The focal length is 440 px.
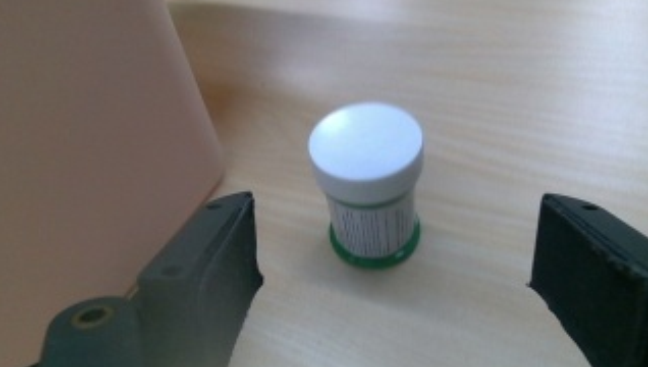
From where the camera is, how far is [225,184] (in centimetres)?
23.0

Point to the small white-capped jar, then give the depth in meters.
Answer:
[365, 184], 0.142 meters

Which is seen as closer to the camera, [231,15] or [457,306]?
[457,306]

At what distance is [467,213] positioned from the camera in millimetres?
195

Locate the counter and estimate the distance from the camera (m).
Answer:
(585, 72), 0.252 m

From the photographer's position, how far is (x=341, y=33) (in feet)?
1.058

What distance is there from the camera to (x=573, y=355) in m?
0.145

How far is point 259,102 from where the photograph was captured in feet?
0.911

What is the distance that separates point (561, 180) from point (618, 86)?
0.087m

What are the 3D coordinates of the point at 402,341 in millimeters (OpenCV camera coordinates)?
(29, 58, 159)

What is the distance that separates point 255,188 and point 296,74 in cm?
10.2

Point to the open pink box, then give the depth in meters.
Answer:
(47, 153), 0.144 meters

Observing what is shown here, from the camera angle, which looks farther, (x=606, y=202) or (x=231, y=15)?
(x=231, y=15)

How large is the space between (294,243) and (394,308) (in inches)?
2.12

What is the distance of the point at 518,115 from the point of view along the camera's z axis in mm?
235

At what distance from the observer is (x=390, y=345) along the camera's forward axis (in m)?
0.159

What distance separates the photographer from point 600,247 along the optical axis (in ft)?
0.239

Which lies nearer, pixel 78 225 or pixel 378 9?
pixel 78 225

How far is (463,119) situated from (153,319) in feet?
0.679

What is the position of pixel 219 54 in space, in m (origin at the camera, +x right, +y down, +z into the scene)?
(-0.075, -0.093, 0.328)
